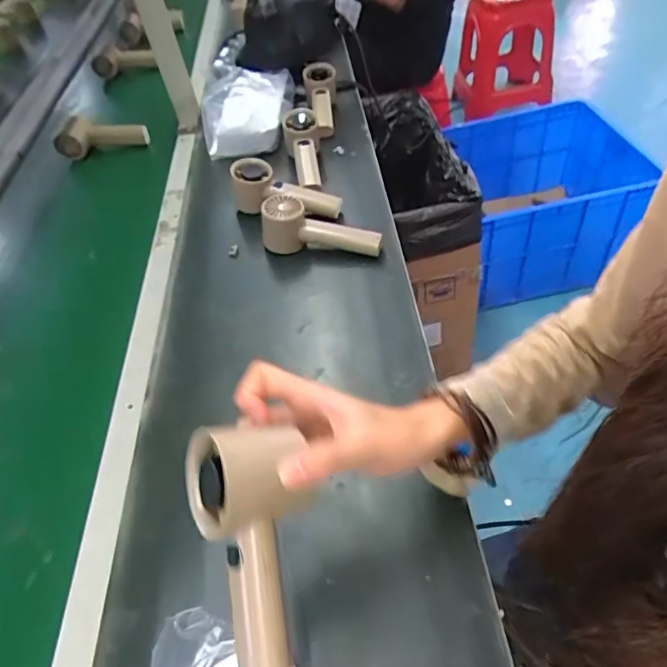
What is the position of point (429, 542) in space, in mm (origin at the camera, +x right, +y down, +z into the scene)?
(93, 203, 497)

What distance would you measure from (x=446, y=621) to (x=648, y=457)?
244mm

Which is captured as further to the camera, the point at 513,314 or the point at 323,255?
the point at 513,314

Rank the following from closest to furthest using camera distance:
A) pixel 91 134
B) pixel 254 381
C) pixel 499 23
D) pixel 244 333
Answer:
pixel 254 381 → pixel 244 333 → pixel 91 134 → pixel 499 23

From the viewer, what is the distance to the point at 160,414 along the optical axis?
526mm

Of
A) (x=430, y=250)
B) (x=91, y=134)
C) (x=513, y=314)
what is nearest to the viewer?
(x=91, y=134)

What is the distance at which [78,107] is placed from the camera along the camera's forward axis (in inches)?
43.62

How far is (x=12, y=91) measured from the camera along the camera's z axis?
1.672 metres

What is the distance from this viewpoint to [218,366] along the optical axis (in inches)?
22.06

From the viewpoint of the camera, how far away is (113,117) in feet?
3.831

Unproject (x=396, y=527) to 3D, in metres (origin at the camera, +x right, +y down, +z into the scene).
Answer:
(0.062, 0.189, 0.501)

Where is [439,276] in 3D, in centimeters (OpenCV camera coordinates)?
(21.7, -11.6, 104.7)

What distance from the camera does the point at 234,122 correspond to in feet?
2.580

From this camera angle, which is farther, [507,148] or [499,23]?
[499,23]

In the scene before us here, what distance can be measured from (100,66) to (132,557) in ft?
3.134

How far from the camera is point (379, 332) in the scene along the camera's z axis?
578mm

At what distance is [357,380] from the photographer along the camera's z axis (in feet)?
1.760

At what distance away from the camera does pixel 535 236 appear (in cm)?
132.2

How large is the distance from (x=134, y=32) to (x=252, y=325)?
0.878 meters

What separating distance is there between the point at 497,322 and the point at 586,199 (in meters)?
0.414

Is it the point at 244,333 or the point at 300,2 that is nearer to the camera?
the point at 244,333

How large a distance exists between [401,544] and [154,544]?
0.750 ft

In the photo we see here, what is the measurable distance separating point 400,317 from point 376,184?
34.8 centimetres
